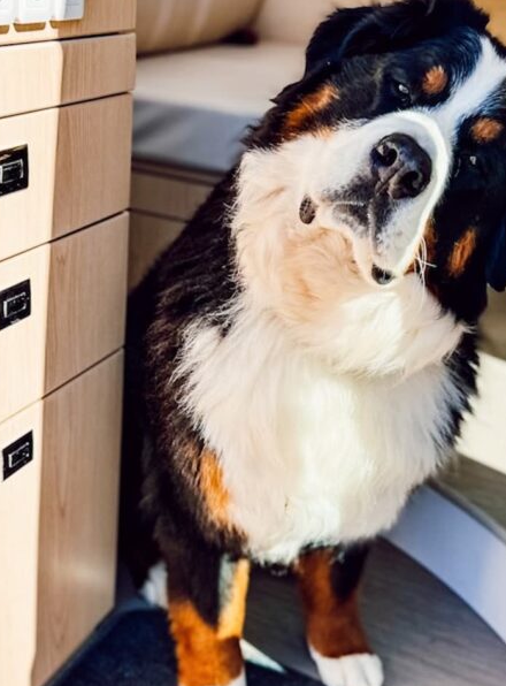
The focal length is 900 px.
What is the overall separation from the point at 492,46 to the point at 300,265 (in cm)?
35

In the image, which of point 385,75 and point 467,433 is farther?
point 467,433

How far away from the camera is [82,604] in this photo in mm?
1495

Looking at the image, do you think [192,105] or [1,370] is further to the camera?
[192,105]

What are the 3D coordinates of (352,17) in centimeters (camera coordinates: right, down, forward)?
(12, -41, 117)

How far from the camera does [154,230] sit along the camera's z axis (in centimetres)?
173

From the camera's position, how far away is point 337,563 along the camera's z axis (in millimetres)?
1484

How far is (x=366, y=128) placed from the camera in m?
1.06

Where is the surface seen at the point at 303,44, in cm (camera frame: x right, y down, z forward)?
(14, -83, 257)

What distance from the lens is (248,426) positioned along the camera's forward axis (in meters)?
1.24

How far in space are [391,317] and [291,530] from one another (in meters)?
0.36

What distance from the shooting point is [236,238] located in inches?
48.0

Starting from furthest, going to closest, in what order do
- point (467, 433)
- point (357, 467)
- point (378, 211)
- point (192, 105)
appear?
point (467, 433) > point (192, 105) > point (357, 467) > point (378, 211)

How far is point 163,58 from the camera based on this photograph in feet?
6.92

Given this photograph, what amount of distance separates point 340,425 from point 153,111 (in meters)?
0.71

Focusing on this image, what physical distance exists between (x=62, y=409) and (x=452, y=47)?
0.71m

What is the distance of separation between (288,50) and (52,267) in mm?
1458

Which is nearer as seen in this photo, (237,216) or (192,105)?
(237,216)

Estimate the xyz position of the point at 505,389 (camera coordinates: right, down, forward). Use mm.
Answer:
(543, 102, 1977)

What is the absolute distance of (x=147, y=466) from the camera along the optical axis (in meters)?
1.43

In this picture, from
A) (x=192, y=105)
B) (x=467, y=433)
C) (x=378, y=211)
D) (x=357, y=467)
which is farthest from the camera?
(x=467, y=433)

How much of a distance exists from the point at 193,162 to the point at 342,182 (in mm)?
626

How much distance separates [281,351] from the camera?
1.21 m
